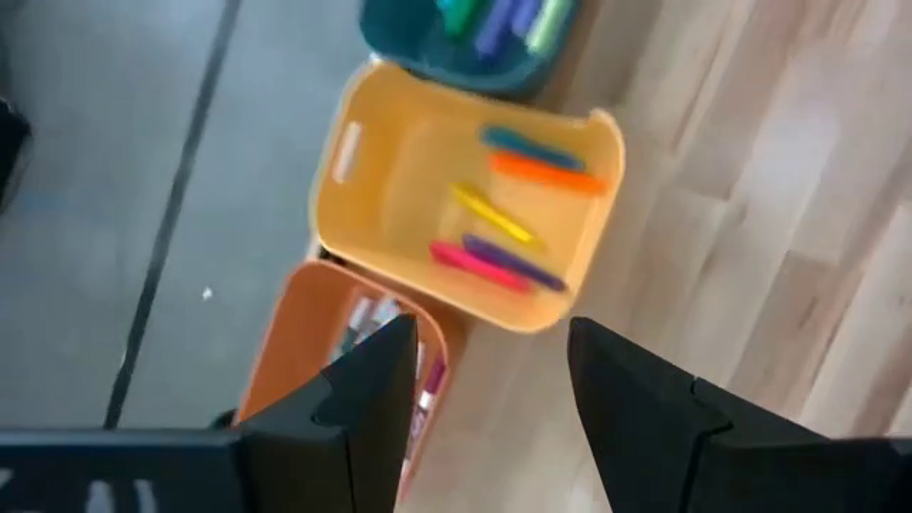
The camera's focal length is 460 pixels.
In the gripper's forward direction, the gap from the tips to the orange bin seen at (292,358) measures 240 mm.
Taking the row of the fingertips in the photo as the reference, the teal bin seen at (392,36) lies above it.
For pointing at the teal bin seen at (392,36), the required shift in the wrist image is up.
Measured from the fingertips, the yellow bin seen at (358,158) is 290 mm away.
